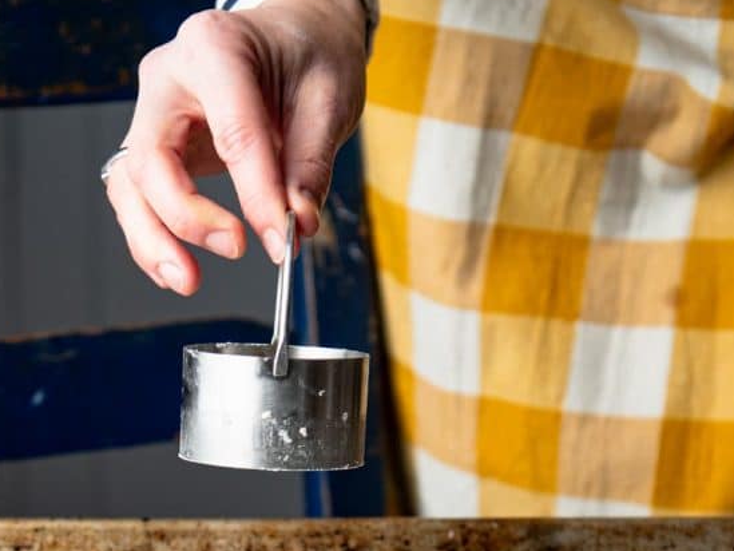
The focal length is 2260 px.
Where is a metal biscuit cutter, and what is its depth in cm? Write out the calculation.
Position in the image: (274, 397)
Opposite edges: (181, 411), (368, 384)
Size in pixels = √((368 − 181)² + (411 − 384)²) = 189 px
Actual size ≈ 6.7 cm
Distance from the camera = focal length × actual size / size in pixels = 2260 × 6.7 / 189 = 80.1 cm
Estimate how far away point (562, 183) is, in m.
1.093
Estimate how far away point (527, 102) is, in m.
1.081
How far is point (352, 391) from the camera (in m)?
0.813
